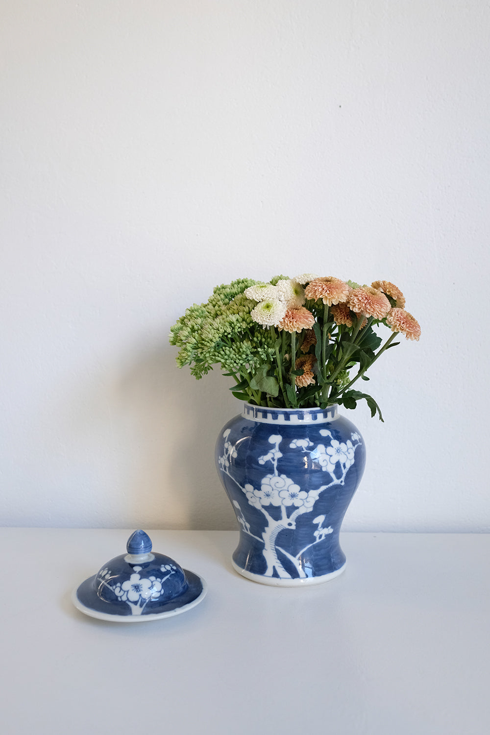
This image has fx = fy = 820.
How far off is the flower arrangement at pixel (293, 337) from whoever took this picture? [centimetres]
100.2 cm
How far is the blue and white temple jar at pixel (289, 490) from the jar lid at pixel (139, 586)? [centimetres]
21.1 cm
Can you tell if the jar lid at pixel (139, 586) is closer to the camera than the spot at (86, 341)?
yes
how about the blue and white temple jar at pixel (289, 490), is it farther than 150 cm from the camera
no
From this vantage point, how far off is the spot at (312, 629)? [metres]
0.937 m
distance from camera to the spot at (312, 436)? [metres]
1.020 m
